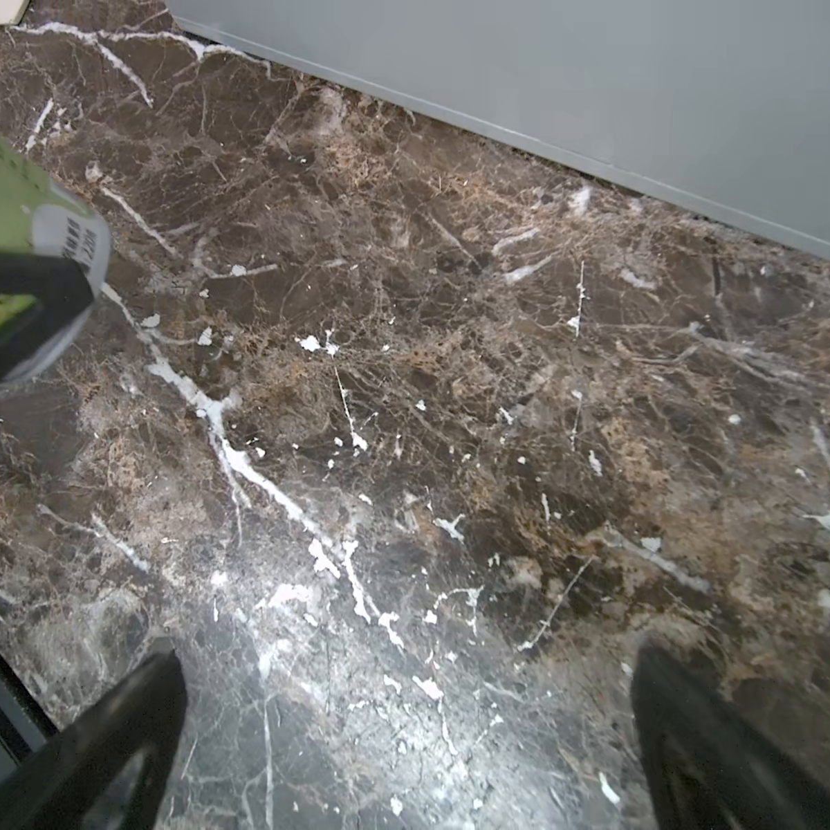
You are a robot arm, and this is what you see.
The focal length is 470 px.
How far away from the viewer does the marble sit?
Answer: 21.4cm.
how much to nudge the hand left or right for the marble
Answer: Right: 2.3cm.
